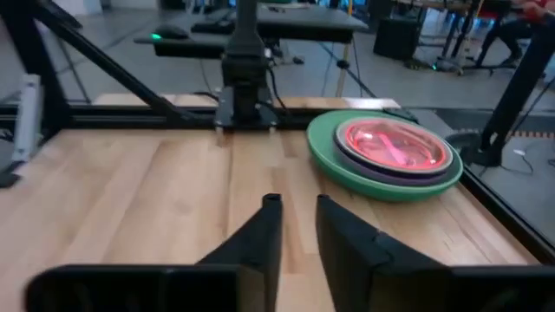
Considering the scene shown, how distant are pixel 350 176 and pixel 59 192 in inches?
16.32

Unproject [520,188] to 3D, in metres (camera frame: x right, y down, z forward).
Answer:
(1.659, 0.203, 1.888)

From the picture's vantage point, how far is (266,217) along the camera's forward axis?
0.09m

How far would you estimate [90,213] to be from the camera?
1.211 ft

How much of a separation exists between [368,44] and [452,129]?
3.08 meters

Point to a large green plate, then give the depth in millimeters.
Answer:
(381, 187), 380 millimeters

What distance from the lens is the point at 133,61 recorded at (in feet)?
10.90

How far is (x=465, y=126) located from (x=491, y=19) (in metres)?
2.52

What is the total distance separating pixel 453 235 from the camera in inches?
14.78

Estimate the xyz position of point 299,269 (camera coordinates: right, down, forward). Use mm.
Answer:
(27, 127, 319)

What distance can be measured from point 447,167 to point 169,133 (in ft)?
1.59

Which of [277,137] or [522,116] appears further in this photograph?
[522,116]

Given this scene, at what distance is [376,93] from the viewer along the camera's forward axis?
322.5 cm

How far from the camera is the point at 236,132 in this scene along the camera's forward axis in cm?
56.6

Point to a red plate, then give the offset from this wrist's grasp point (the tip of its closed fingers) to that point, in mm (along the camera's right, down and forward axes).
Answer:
(392,142), offset (185, -45, 363)

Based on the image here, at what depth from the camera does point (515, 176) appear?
2013 mm

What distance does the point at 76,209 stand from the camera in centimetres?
37.4

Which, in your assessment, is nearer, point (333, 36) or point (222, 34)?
point (333, 36)

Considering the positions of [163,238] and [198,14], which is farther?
[198,14]
